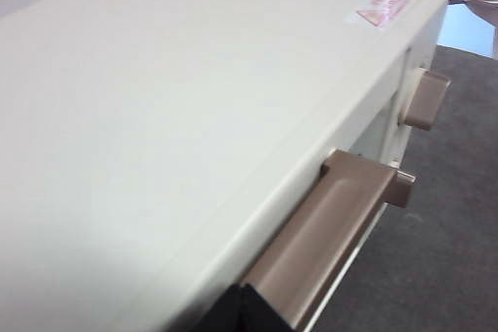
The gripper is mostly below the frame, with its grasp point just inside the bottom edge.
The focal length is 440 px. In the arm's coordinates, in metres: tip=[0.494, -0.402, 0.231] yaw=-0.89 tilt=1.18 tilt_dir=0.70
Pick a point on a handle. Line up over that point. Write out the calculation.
Handle: pixel (326, 240)
Where the gripper would land: (243, 316)
Error right in the picture ≈ 0.029 m
Error up in the picture ≈ 0.036 m
Picture right, in the arm's axes = (cos(yaw), sin(yaw)) = (cos(-0.89), sin(-0.89)) = (0.629, -0.777)
Picture up, in the arm's axes = (-sin(yaw), cos(yaw)) = (0.777, 0.629)
Move = error right * picture right + error up * picture up = 0.029 * (0.629, -0.777) + 0.036 * (0.777, 0.629) = (0.046, 0.000) m
New position = tip + move = (0.494, -0.402) + (0.046, 0.000) = (0.540, -0.402) m
Length of the move = sqrt(0.046^2 + 0.000^2) = 0.046 m
Lined up already (within 0.02 m)? 0.046 >= 0.02, so no
